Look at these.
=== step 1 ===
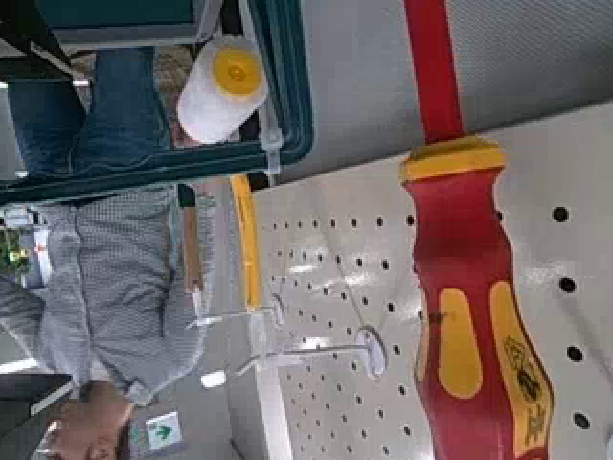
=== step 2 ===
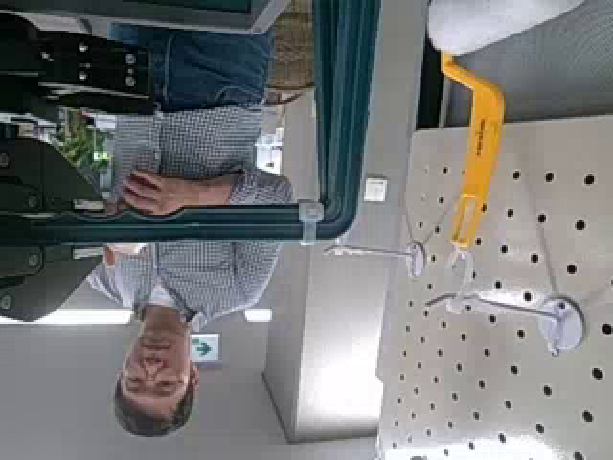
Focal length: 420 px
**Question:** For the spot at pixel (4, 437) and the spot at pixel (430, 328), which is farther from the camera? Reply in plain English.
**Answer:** Between the spot at pixel (430, 328) and the spot at pixel (4, 437), the one that lies farther from the camera is the spot at pixel (4, 437).

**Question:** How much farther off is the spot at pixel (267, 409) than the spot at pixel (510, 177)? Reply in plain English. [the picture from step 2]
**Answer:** Compared with the spot at pixel (510, 177), the spot at pixel (267, 409) is farther from the lens by 283.0 centimetres.

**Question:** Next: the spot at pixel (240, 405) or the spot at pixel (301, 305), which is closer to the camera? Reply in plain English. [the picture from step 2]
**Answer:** Of the spot at pixel (240, 405) and the spot at pixel (301, 305), the shallower in depth is the spot at pixel (301, 305).

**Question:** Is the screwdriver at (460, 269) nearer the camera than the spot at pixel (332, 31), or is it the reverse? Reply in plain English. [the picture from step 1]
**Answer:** Depth-wise, of the screwdriver at (460, 269) and the spot at pixel (332, 31), the nearer is the screwdriver at (460, 269).

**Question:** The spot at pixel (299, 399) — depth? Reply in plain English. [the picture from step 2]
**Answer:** Judging by eye, the spot at pixel (299, 399) is 258.9 centimetres from the camera.

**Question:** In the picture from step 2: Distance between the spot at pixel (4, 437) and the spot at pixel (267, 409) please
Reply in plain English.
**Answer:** Taking depth into account, the spot at pixel (4, 437) and the spot at pixel (267, 409) are 180.4 centimetres apart.

